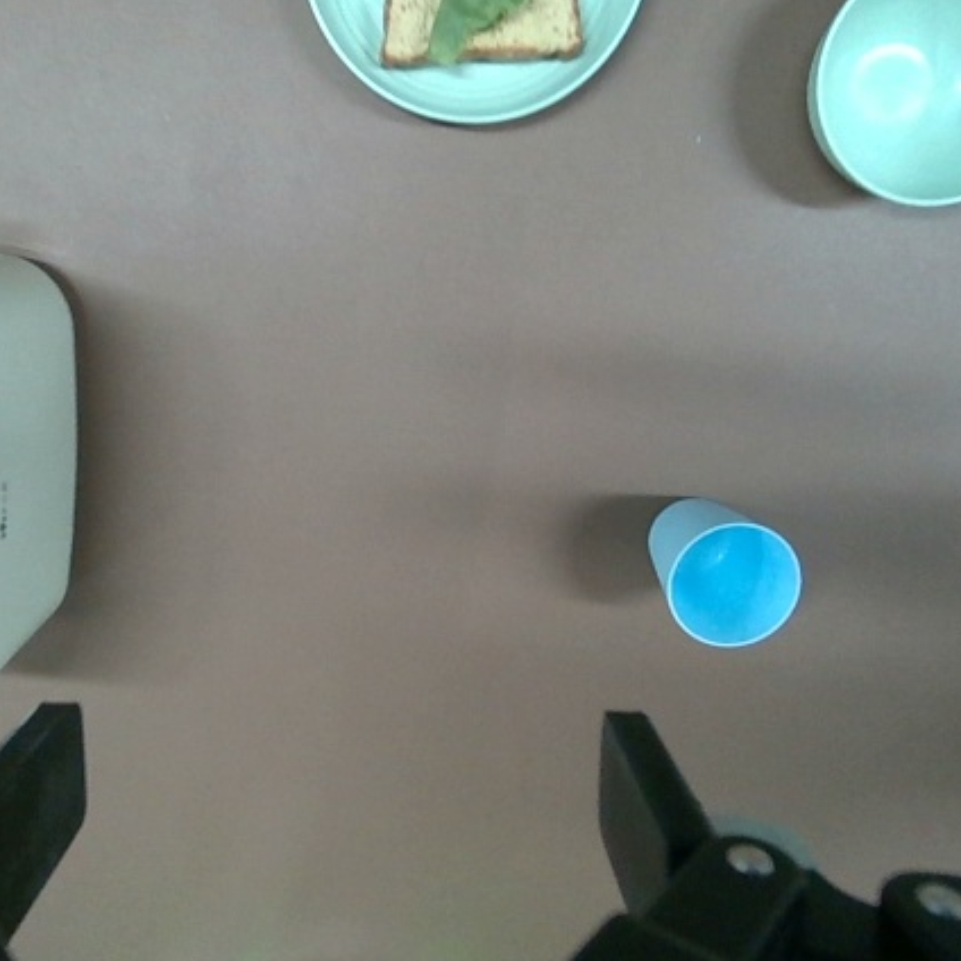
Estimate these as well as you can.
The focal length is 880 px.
Prompt: Measured side to side, is the light-blue cup located at (726, 574) larger than 4 cm? (yes/no)
Response: Yes.

